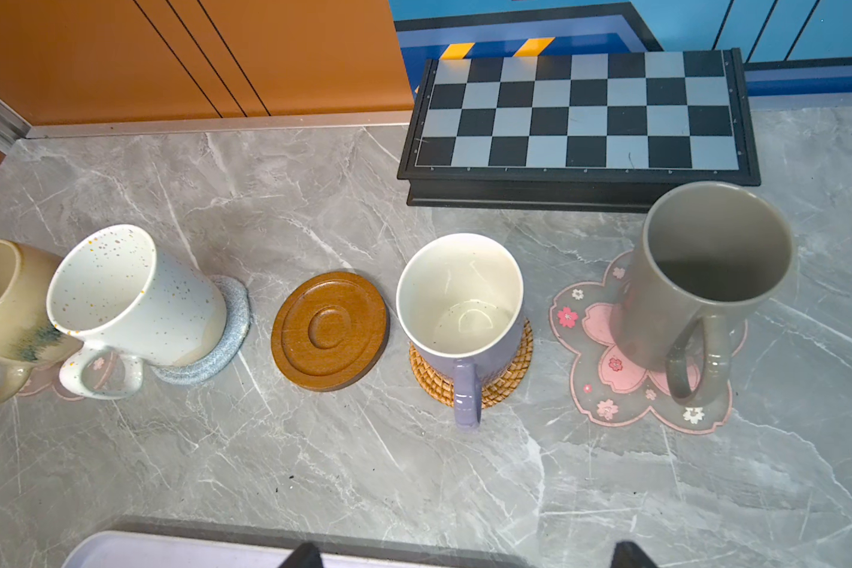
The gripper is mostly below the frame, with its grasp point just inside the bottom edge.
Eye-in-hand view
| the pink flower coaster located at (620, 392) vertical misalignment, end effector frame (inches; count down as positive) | +3.8 |
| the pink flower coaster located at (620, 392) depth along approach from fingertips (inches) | 8.0 |
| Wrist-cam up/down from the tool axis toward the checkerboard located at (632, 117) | up |
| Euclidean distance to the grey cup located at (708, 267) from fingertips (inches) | 11.1 |
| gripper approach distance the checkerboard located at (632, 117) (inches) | 14.1 |
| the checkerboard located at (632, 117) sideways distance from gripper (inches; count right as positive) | +6.4 |
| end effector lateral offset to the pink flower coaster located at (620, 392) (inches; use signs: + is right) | +5.0 |
